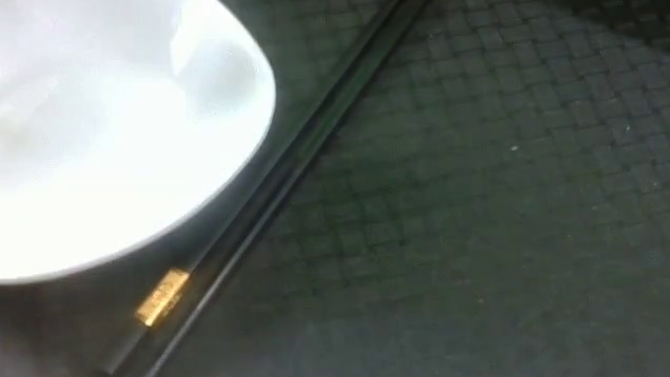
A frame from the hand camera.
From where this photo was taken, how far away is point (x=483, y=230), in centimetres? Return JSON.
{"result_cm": 31.7}

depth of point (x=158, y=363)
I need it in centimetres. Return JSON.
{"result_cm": 29.2}

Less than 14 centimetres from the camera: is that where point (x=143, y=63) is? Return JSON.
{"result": false}

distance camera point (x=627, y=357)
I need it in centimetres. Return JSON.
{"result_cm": 29.0}

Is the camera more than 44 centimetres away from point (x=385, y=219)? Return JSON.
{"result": false}

